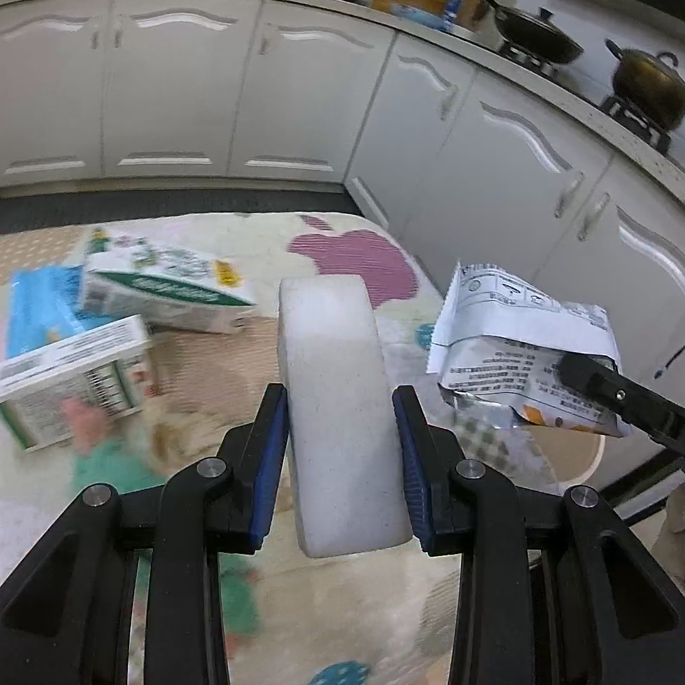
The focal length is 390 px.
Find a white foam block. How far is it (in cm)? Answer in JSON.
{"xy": [343, 425], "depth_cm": 10.5}
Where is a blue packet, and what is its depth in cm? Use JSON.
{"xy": [47, 312], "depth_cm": 19.1}
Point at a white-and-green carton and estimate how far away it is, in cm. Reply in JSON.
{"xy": [179, 287], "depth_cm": 22.8}
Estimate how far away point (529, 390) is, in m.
0.191
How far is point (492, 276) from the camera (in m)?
0.201
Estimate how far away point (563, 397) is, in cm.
18.4
